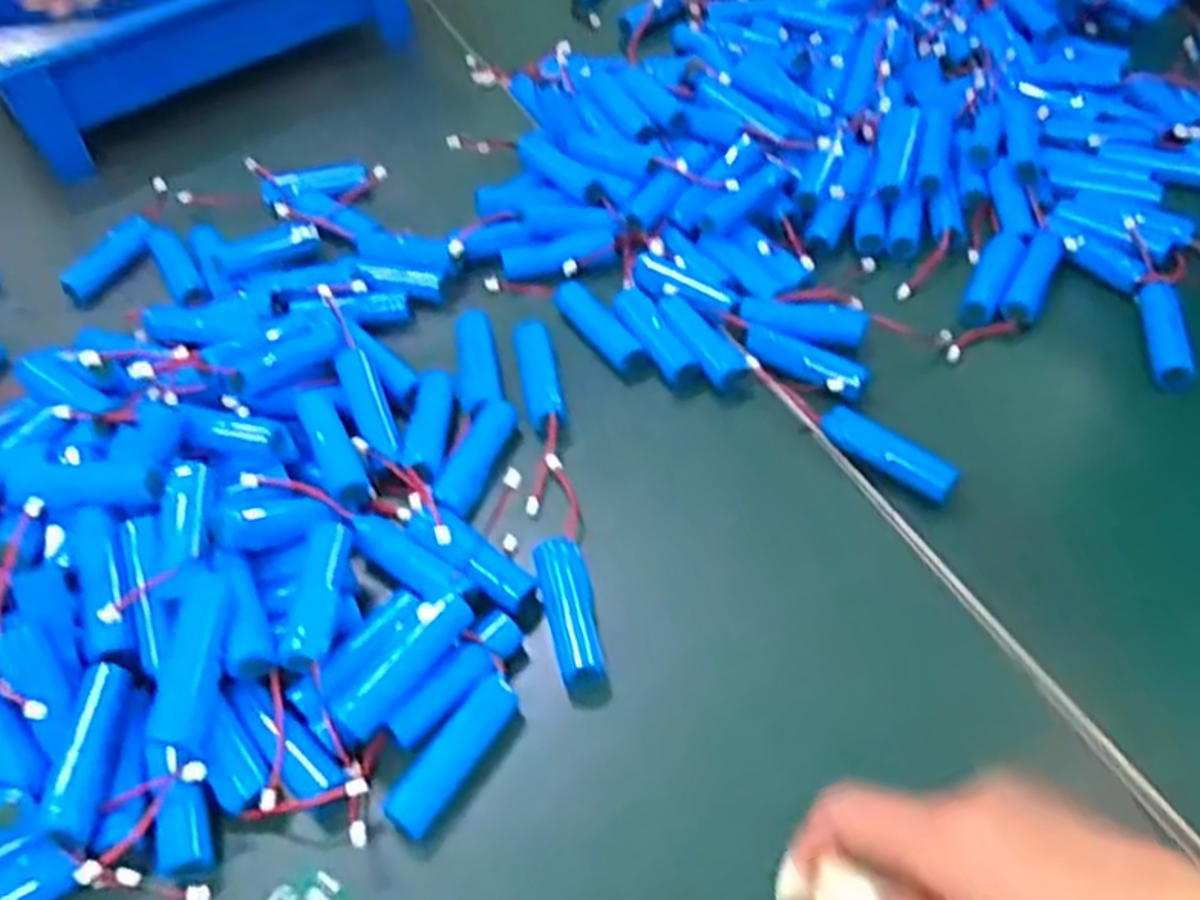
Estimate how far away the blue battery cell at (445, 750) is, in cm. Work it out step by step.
Endpoints: (509, 683), (395, 827)
Actual span ≈ 7.4 cm
Span in the image = √((509 − 395)² + (827 − 683)²) = 184 px
Focal length ≈ 1010 px
Depth = focal length × actual span / span in the image = 1010 × 7.4 / 184 = 40.6 cm
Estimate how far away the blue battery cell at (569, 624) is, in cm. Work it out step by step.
Endpoints: (551, 537), (591, 689)
Actual span ≈ 6.9 cm
Span in the image = √((591 − 551)² + (689 − 537)²) = 157 px
Depth = focal length × actual span / span in the image = 1010 × 6.9 / 157 = 44.4 cm
